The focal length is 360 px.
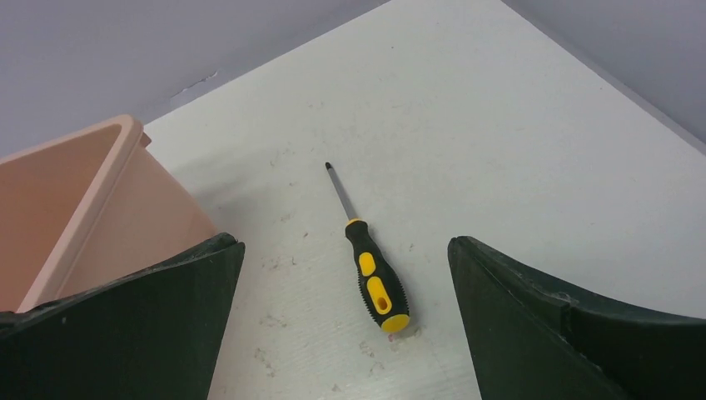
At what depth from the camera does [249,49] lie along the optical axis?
1.934ft

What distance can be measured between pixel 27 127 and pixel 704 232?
882mm

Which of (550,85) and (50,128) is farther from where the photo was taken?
(50,128)

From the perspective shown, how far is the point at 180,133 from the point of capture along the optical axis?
1.801ft

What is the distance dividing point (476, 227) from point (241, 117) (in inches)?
14.39

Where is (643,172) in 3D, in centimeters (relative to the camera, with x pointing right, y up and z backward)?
(21.7, 2.0, -26.4)

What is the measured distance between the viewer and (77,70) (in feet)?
1.845

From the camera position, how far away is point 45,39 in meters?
0.522

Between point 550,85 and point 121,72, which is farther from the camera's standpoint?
point 121,72

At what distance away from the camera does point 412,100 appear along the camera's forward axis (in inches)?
15.87

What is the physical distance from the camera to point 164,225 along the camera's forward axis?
315 mm

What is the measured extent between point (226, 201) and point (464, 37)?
0.345 metres

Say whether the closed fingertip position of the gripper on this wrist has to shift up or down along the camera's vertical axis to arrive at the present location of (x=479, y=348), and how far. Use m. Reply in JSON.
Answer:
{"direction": "down", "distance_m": 0.031}

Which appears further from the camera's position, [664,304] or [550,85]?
[550,85]

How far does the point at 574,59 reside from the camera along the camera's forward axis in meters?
0.354

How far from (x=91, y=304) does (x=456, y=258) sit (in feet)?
0.390

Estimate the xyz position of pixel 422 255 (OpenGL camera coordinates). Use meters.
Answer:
(0.058, -0.045, -0.289)

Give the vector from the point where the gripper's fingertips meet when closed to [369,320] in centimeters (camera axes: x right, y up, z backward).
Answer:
(1.7, -7.3, -12.5)

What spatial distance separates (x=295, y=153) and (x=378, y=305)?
0.229 metres

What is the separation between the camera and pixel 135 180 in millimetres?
289

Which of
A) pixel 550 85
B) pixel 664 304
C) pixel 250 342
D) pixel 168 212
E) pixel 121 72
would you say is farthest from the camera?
pixel 121 72

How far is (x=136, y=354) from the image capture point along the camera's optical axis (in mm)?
79

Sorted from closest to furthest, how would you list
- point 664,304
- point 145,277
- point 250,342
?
point 145,277
point 664,304
point 250,342

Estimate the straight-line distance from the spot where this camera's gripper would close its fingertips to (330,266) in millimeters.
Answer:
171

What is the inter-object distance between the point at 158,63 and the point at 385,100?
0.401 metres

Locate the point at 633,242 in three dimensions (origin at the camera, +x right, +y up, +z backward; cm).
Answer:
(18.9, -2.9, -23.9)

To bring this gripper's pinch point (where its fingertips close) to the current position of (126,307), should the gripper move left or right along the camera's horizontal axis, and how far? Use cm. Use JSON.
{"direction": "left", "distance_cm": 4.5}
